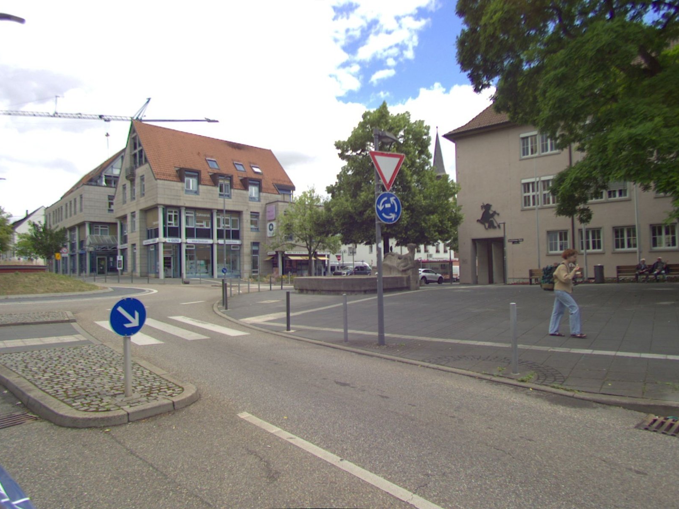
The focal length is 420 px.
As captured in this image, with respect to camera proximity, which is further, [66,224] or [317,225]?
[66,224]

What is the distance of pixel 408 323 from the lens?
10678 mm

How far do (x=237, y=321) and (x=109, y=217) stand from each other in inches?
1911

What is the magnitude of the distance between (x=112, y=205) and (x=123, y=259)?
874 centimetres

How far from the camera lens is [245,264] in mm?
46333

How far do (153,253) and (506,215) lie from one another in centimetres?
3299

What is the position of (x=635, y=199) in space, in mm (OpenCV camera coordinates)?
(18383, -3330, 27154)

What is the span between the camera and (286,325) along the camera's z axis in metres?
11.1

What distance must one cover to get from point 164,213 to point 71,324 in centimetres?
3333

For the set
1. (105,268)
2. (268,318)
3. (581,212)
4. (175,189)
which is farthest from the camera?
(105,268)

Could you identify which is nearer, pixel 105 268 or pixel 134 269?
pixel 134 269

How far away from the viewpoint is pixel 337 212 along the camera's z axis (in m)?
26.3

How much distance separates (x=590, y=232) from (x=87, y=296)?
1209 inches

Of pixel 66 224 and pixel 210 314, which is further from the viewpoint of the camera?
pixel 66 224

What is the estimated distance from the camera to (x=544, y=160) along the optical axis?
30300mm

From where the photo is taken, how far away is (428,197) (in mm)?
28228

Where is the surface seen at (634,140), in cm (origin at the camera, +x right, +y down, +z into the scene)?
(674, -254, 997)

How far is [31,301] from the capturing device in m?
18.4

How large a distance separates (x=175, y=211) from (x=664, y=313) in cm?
3973

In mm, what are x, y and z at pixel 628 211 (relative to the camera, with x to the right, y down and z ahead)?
(18092, -2623, 27368)

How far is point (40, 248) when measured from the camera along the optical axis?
47.8 meters

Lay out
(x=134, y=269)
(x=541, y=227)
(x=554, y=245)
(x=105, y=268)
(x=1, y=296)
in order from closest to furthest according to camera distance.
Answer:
(x=1, y=296) < (x=541, y=227) < (x=554, y=245) < (x=134, y=269) < (x=105, y=268)

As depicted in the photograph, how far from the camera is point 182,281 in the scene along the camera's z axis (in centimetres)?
4166
